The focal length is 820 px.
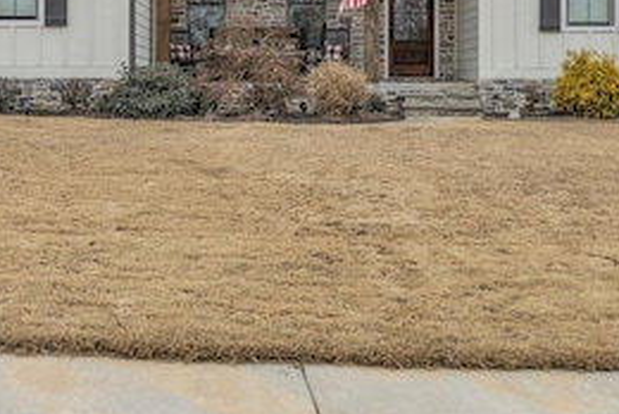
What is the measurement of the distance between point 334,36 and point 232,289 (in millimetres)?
12548

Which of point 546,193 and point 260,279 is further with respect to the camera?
point 546,193

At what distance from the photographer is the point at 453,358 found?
14.2 feet

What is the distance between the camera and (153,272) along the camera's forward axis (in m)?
5.30

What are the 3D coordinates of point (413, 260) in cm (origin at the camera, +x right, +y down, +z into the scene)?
(70, 35, 593)

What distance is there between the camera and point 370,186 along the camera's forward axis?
8.05m

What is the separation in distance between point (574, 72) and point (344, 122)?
441 centimetres

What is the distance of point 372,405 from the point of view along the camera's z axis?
374cm

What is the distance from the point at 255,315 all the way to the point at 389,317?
29.4 inches

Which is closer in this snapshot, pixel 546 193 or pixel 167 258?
pixel 167 258

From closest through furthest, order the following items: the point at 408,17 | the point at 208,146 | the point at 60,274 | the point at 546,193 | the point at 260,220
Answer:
the point at 60,274
the point at 260,220
the point at 546,193
the point at 208,146
the point at 408,17

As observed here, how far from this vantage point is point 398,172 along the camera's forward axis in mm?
8717

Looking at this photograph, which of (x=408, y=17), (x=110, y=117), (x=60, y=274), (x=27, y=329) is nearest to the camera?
(x=27, y=329)

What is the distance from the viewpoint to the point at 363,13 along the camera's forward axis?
16.7 metres

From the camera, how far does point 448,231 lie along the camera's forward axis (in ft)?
21.9

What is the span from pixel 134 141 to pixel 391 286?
5674 millimetres

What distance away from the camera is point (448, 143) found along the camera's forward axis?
10.6 m

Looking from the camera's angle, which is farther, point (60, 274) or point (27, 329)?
point (60, 274)

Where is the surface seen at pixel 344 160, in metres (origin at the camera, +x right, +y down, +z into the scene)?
(0.37, -0.53, 9.24)

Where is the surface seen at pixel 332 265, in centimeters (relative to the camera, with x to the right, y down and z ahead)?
(14, 38, 573)

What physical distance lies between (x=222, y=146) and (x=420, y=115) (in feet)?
18.8

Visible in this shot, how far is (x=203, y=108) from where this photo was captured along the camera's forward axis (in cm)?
1334

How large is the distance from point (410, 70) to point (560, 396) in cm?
1409
